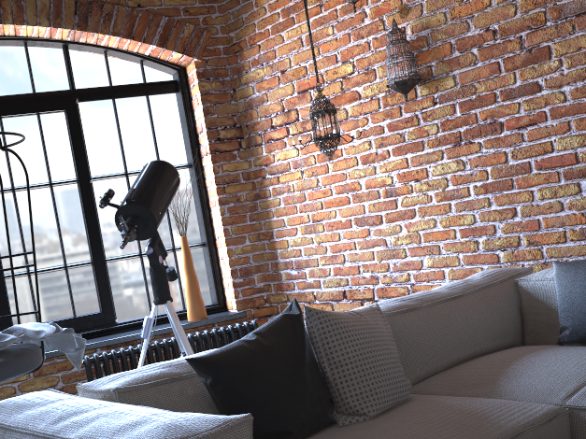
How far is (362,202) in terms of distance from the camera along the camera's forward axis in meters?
4.57

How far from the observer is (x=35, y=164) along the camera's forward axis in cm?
4120

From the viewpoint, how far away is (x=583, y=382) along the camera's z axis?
2541mm

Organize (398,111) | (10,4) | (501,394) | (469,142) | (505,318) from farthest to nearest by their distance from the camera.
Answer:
(10,4)
(398,111)
(469,142)
(505,318)
(501,394)

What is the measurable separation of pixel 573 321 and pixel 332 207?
1.97 metres

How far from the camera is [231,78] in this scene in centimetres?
531

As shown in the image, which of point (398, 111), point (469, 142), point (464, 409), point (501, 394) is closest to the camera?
point (464, 409)

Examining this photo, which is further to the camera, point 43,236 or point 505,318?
point 43,236

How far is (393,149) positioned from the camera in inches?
171

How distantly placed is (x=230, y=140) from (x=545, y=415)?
10.9 ft

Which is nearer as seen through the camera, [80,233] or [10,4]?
[10,4]

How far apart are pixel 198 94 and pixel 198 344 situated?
1.57 m

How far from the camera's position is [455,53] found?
3.97m

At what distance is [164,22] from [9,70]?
38758 millimetres

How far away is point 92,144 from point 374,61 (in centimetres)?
3910

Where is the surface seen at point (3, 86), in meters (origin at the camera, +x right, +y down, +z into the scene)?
(-14.13, -6.48, 41.00)

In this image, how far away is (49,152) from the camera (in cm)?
4140

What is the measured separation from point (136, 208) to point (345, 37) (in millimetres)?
1464

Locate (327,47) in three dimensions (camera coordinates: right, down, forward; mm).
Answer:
(192, -950, 4630)

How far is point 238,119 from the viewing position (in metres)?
5.31

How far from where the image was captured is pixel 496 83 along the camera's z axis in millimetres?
3812

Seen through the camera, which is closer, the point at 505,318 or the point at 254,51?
the point at 505,318

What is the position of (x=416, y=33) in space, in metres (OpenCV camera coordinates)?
(0.61, -0.92, 4.14)
